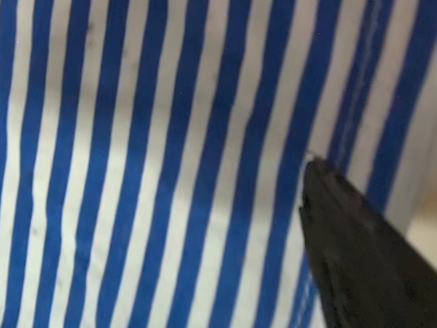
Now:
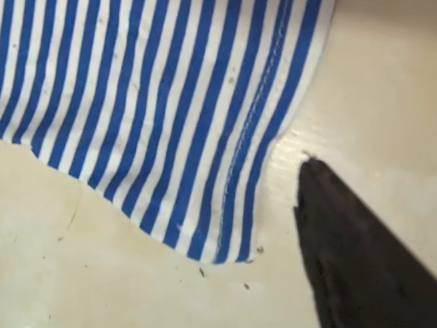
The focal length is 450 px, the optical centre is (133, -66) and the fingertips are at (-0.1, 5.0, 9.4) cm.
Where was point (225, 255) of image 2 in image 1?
out of view
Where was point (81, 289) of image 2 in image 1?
out of view
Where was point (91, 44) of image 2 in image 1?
[24, 261]
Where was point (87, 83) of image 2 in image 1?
[21, 312]
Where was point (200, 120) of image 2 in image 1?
out of view
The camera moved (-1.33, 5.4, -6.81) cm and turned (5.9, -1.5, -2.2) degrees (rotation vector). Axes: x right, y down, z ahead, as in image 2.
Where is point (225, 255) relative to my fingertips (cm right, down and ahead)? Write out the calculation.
In image 1: out of view, so can't triangulate
Depth by eye ≈ 17.8 cm
Right of the camera ≈ 3.7 cm
Down from the camera ≈ 11.9 cm
Offset = (right, down, depth) - fingertips = (3.7, 11.9, 17.8) - (-0.1, 5.0, 9.4) = (3.8, 6.9, 8.4) cm
Between the fingers? no
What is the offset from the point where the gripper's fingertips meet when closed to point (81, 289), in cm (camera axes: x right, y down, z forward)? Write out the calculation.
In image 1: out of view, so can't triangulate
Depth by eye ≈ 19.5 cm
Right of the camera ≈ -2.2 cm
Down from the camera ≈ 14.4 cm
Offset = (right, down, depth) - fingertips = (-2.2, 14.4, 19.5) - (-0.1, 5.0, 9.4) = (-2.1, 9.4, 10.1) cm
Between the fingers? no
